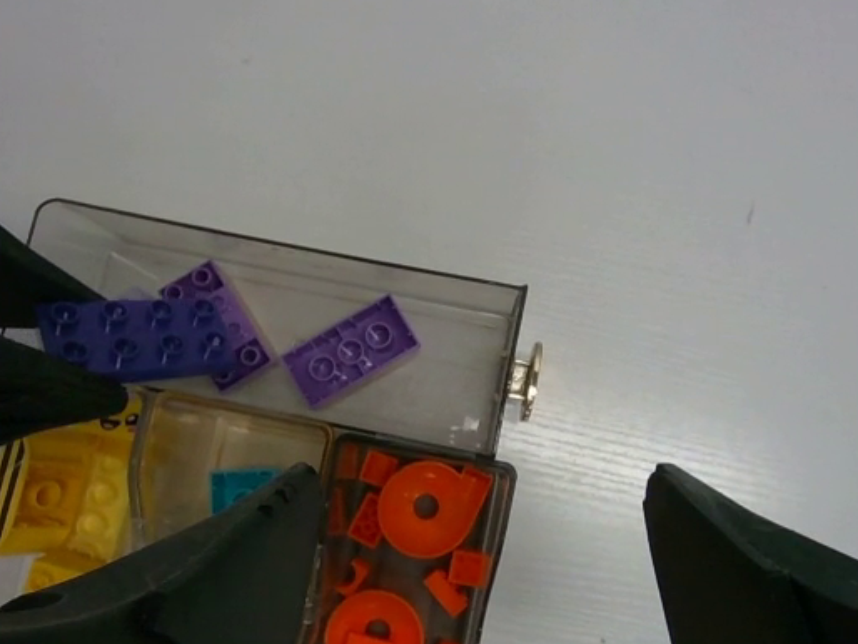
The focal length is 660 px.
If I exchange the positions of the small metal latch near (526, 382) and the held lego near (124, 331), which way does the held lego near (124, 331) travel in this photo, left or right?
Options: right | left
right

For the small metal latch near (526, 382) to have a larger x coordinate than the held lego near (124, 331), which way must the x-axis increase across the image: left or right?
Options: right | left
right

